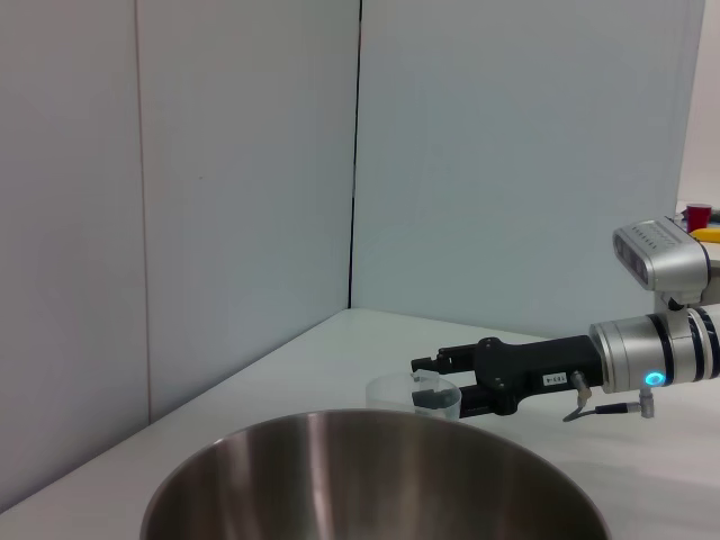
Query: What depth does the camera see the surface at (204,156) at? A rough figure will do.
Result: 640 millimeters
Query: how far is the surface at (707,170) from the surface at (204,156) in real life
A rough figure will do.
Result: 1946 millimeters
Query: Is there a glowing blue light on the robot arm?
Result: Yes, a blue light glows on the arm.
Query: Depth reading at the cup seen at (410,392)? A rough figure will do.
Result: 536 millimeters
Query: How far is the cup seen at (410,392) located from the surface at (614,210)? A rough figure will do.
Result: 427 millimeters
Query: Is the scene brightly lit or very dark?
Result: Brightly lit
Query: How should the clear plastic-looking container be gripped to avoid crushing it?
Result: Gently, with light pressure on its sides
